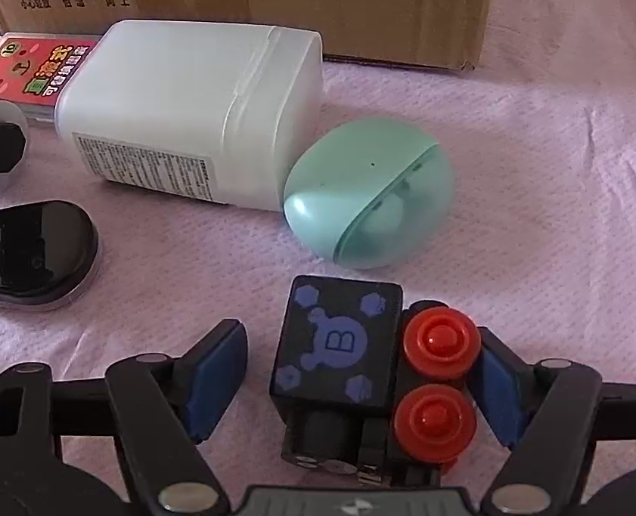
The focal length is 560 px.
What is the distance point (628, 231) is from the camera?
0.183m

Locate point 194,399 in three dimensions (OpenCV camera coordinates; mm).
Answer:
(-24, 27, 104)

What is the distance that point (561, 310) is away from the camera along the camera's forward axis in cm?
16.9

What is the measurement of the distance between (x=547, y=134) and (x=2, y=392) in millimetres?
206

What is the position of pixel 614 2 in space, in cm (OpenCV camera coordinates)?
(16.8, -14.3, 26.4)

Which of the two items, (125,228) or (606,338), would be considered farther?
(125,228)

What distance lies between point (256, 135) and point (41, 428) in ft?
0.363

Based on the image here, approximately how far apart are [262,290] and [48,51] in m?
0.165

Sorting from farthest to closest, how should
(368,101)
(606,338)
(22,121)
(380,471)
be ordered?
1. (368,101)
2. (22,121)
3. (606,338)
4. (380,471)

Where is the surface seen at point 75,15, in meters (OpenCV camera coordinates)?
(-0.118, -0.112, 0.233)

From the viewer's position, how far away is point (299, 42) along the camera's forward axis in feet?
0.595

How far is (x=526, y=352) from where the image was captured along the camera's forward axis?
0.531 ft

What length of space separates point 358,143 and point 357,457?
102mm

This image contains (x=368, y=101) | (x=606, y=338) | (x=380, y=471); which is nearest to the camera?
(x=380, y=471)

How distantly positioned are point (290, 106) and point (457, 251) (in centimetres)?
7.2

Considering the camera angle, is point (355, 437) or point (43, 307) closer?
point (355, 437)

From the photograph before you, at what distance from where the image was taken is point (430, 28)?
0.205 meters

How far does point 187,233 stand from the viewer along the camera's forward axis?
7.43 inches

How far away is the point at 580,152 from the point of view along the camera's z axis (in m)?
0.204

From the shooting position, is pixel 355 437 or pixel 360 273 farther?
pixel 360 273

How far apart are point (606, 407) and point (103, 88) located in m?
0.172

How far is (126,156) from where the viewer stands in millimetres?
178

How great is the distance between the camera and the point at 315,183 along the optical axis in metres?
0.172
